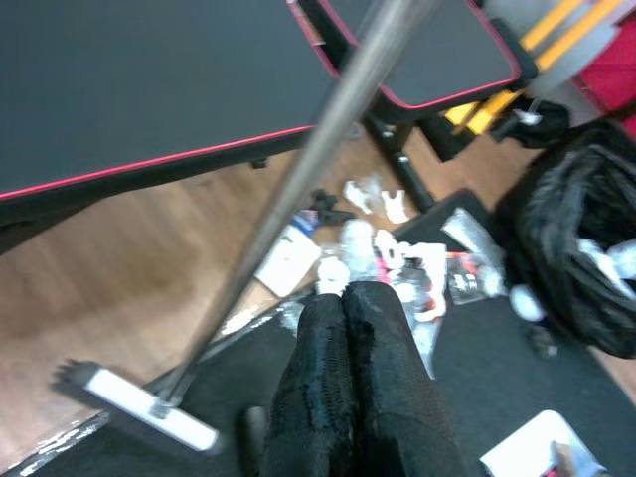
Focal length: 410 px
depth reading for the spot at <146, 62> = 34.5 cm.
depth reading for the black floor mat at <477, 348> = 89.9 cm.
depth reading for the spot at <311, 245> = 83.3 cm.
